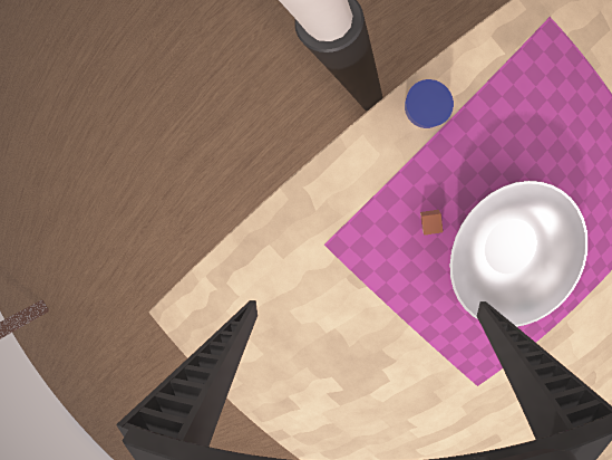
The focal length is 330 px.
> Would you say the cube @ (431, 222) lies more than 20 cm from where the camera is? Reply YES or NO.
YES.
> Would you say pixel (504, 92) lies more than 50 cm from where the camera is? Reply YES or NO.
NO.
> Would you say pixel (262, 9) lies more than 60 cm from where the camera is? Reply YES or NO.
YES.
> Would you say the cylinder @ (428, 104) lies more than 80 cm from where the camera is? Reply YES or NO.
NO.
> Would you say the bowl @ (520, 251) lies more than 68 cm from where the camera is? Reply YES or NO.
NO.
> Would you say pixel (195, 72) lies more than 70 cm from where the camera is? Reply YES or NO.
YES.
